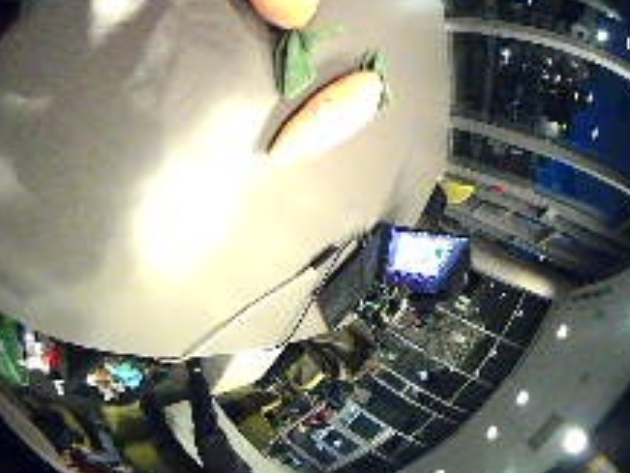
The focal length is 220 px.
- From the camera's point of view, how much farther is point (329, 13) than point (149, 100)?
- 4.6 cm
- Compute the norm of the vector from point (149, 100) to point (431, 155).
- 83.3 cm
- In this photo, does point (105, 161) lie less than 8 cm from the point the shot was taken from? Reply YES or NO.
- NO
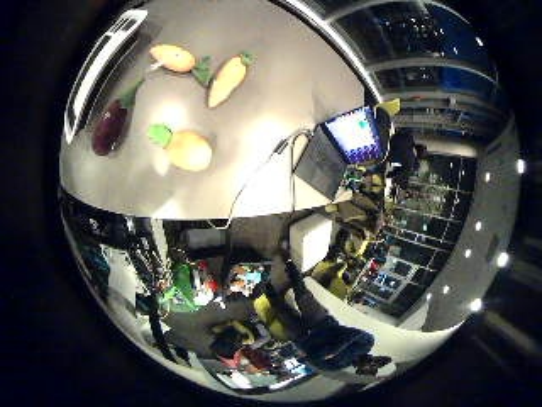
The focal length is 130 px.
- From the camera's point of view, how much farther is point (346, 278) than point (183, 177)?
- 220.8 cm
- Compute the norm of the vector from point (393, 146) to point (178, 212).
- 177.4 cm
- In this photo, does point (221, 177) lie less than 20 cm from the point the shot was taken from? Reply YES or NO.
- NO
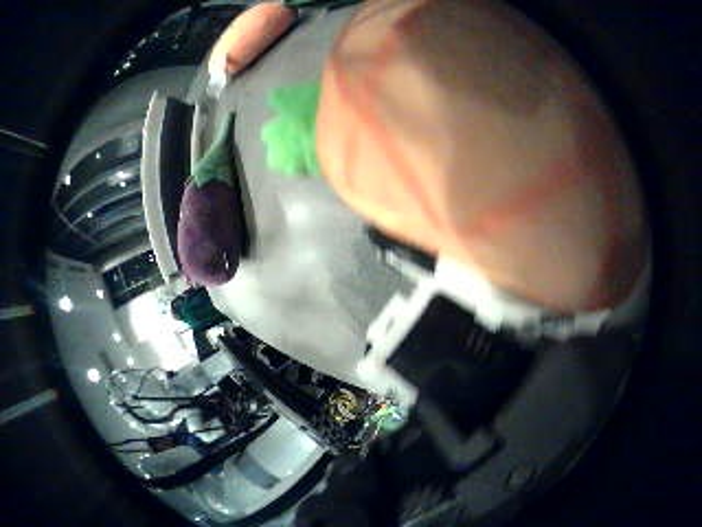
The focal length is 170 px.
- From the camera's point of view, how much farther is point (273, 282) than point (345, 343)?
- 3.6 cm
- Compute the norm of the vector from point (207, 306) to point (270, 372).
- 227.4 cm
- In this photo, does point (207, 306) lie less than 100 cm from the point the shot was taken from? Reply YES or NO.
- NO
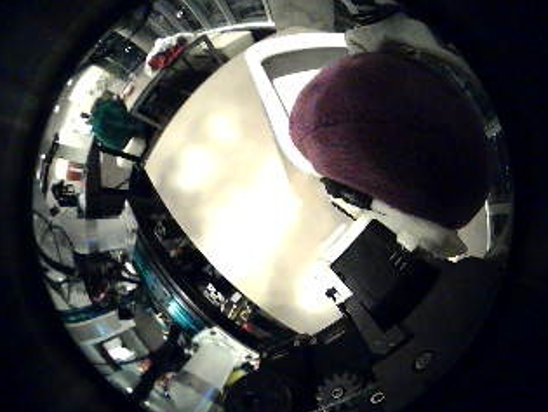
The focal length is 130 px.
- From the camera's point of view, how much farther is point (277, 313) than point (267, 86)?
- 10.9 cm
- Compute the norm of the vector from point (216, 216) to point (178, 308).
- 29.6 cm
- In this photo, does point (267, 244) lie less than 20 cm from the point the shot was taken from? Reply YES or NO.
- NO
